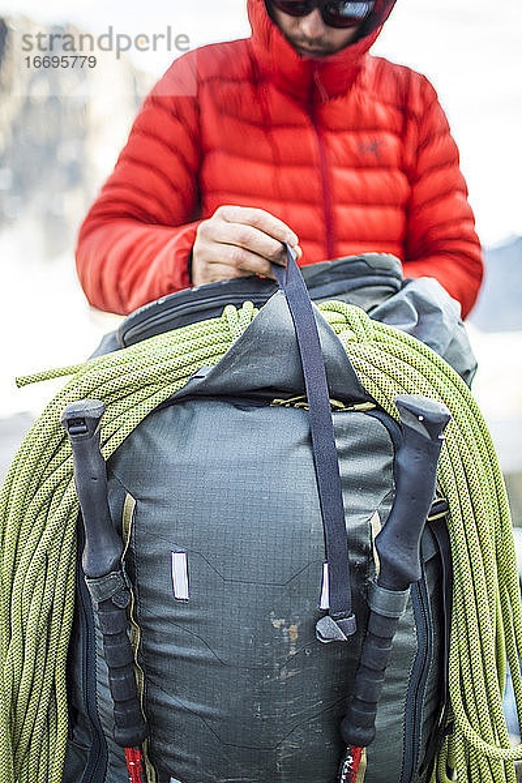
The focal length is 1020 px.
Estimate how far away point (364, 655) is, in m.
0.956
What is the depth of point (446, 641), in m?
1.049
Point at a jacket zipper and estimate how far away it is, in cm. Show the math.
Location: (322, 167)
Opposite edges: (315, 67), (332, 257)
Size in pixels = √((332 - 315)² + (257 - 67)²) = 191 px
True size ≈ 24.9 cm
Distance from the camera = focal length × true size / size in pixels = 1020 × 24.9 / 191 = 133.0 cm
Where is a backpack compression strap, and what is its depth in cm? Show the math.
Location: (322, 453)
Opposite edges: (287, 245), (346, 637)
Size in pixels = √((346 - 287)² + (637 - 245)²) = 396 px
True size ≈ 37.0 cm
Distance from the camera = focal length × true size / size in pixels = 1020 × 37.0 / 396 = 95.3 cm
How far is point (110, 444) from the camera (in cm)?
100.2
